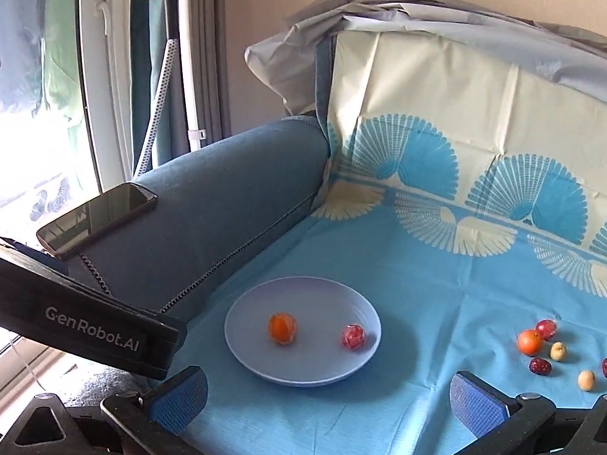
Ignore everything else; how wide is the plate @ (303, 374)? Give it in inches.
8 in.
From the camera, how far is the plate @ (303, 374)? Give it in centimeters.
43 cm.
